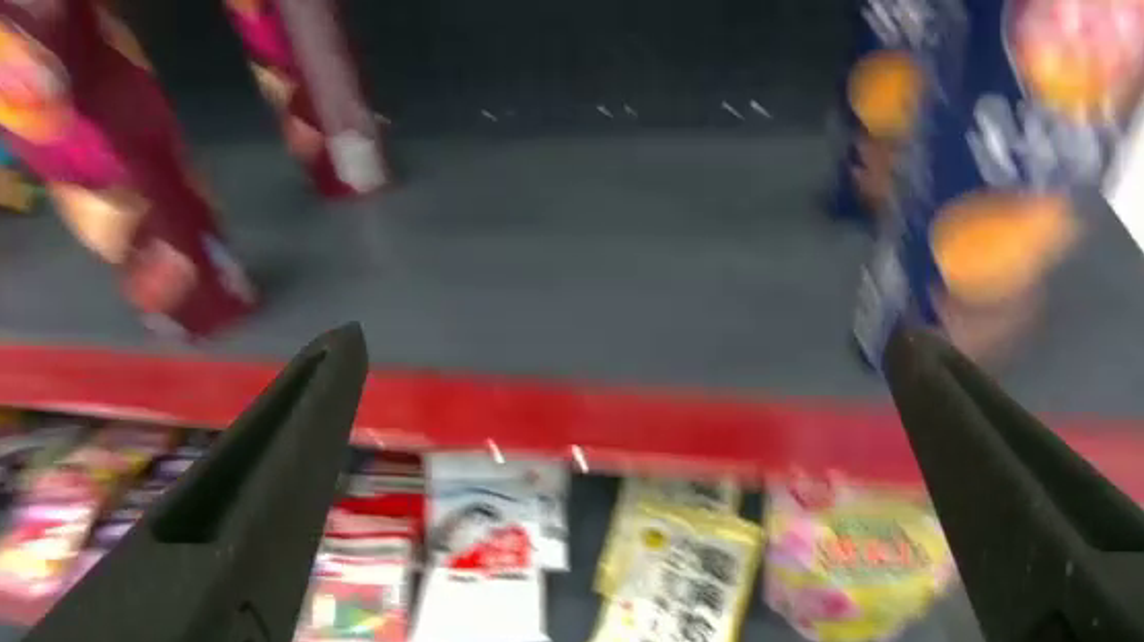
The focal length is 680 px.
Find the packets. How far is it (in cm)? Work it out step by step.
Pixel: (675, 577)
Edges: (619, 576), (739, 617)
Apparent size = √((739 - 619)² + (617 - 576)²) = 127 px
Actual size ≈ 12.3 cm
Depth = focal length × actual size / apparent size = 680 × 12.3 / 127 = 65.9 cm
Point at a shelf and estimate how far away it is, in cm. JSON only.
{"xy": [593, 245], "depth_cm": 43.2}
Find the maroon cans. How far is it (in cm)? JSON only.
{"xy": [130, 186], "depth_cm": 32.4}
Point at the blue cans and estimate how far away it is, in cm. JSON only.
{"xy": [963, 186], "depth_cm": 23.7}
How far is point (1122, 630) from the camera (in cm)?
7.3
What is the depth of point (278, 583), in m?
0.095
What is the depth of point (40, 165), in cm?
30.4
